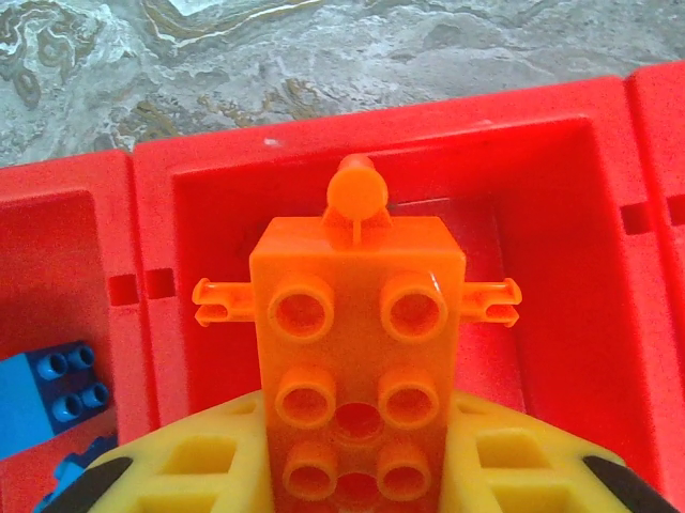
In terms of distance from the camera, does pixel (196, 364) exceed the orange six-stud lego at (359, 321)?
yes
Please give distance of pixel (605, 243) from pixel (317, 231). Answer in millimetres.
It's about 73 mm.
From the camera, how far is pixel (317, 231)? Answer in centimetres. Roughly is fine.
Roughly 7 cm from the viewpoint.
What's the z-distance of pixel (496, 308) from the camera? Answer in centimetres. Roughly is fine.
That's 8 cm.
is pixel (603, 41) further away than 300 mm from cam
no
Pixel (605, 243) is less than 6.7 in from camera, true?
yes
